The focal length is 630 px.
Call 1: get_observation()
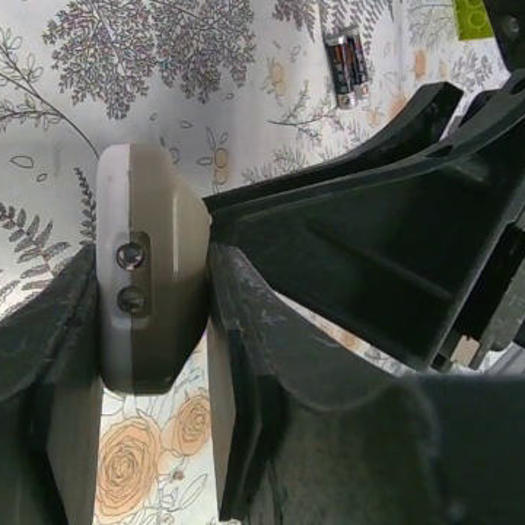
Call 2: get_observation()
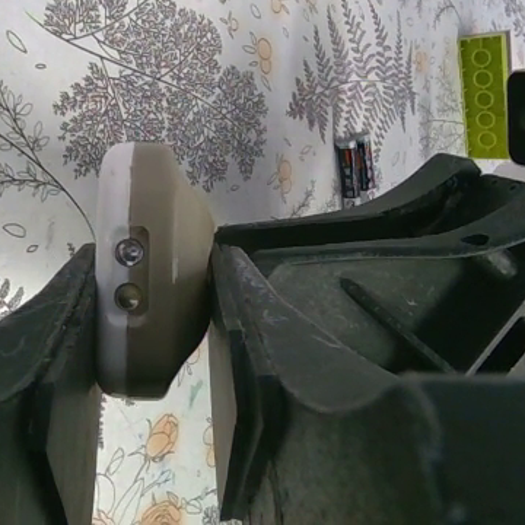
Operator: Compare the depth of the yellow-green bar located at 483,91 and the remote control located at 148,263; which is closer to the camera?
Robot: The remote control.
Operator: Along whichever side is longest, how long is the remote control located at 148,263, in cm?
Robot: 4.8 cm.
